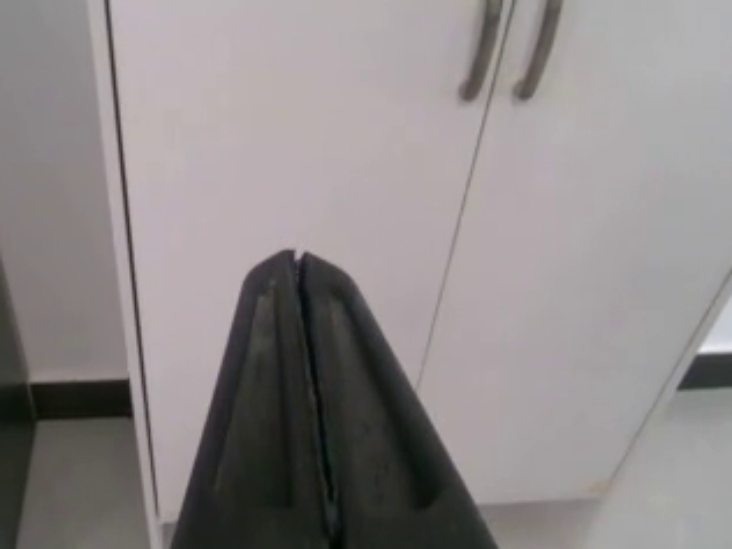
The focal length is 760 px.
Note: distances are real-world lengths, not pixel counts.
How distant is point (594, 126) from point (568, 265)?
126mm

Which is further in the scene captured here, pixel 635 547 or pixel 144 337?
pixel 635 547

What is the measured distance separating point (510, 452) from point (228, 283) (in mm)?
384

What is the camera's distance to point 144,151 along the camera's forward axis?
1.565ft

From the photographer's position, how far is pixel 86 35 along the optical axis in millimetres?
702

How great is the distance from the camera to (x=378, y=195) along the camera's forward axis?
549mm

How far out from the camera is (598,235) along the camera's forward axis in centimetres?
62.1

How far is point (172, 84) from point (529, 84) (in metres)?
0.222

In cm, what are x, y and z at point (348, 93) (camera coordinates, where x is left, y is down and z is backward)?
(1.4, -11.3, -49.0)

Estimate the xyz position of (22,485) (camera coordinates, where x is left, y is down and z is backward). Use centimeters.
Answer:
(43.2, 26.5, -89.1)

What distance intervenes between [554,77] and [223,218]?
23.3 centimetres

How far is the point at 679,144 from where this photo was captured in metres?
0.580

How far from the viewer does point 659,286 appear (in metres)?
0.674

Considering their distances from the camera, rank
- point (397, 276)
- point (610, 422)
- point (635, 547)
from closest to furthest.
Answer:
point (397, 276) < point (610, 422) < point (635, 547)

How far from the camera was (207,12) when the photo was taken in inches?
17.02

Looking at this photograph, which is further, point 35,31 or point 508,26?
point 35,31

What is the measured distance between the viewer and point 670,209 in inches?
24.38

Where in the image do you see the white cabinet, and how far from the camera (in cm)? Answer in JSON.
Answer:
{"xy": [306, 116], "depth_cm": 49.3}
